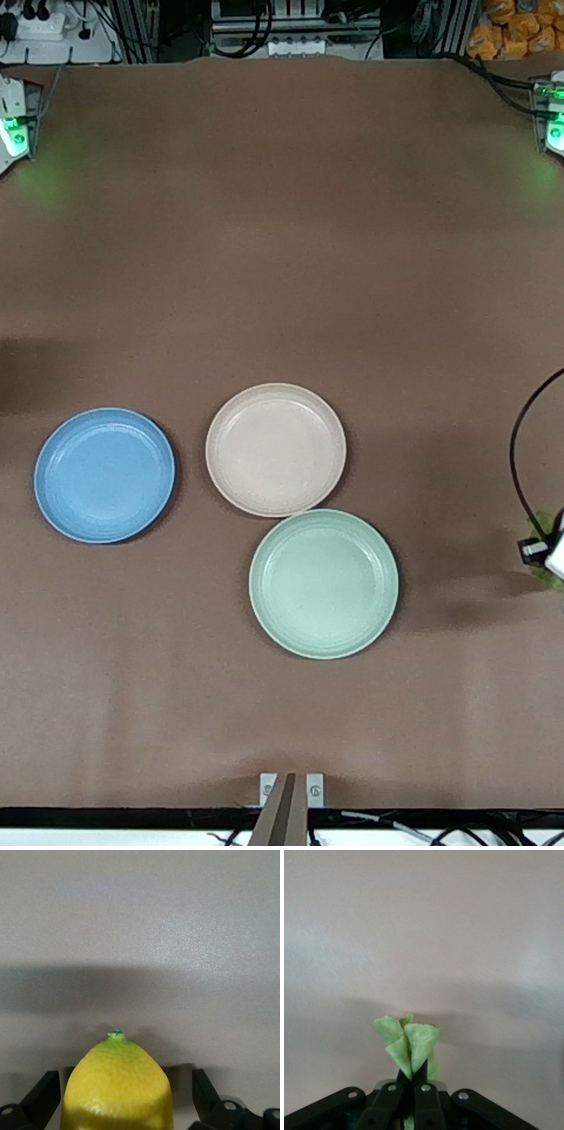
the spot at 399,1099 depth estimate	111 mm
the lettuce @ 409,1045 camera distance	153 mm
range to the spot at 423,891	234 mm
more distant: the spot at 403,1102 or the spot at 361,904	the spot at 361,904
